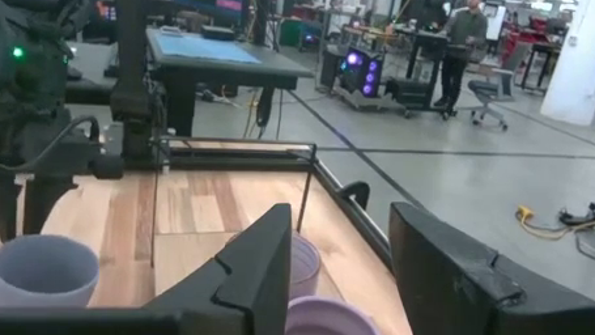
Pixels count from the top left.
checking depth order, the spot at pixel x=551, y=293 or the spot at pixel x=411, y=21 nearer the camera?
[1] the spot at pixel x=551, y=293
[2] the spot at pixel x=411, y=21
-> [1]
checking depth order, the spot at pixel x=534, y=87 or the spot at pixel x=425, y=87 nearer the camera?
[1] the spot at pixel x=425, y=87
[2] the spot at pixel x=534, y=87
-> [1]
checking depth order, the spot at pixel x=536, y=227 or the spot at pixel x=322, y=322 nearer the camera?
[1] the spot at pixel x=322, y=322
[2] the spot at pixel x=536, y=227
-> [1]
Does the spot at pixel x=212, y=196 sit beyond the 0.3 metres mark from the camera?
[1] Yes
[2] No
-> [1]
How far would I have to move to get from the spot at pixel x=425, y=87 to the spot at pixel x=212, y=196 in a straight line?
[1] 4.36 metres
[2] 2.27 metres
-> [1]
